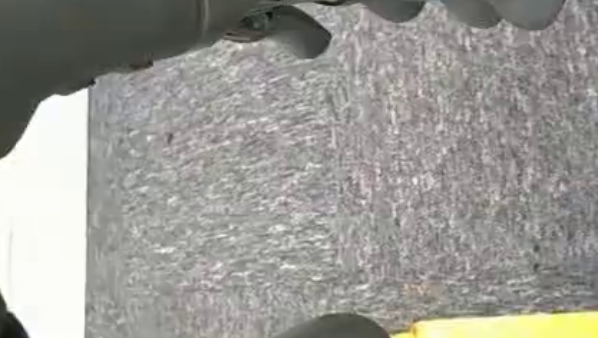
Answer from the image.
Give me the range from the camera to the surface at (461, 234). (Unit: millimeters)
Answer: 641 millimeters, roughly.
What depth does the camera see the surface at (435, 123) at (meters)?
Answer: Approximately 0.678 meters.
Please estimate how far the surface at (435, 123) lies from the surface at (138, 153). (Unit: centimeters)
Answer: Roughly 54.7 centimeters in a straight line.
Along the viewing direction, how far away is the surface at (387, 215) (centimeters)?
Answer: Estimated at 70.9 centimeters.
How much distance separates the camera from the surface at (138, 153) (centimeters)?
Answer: 104.7 centimeters.
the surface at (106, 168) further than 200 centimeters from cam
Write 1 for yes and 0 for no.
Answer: 0
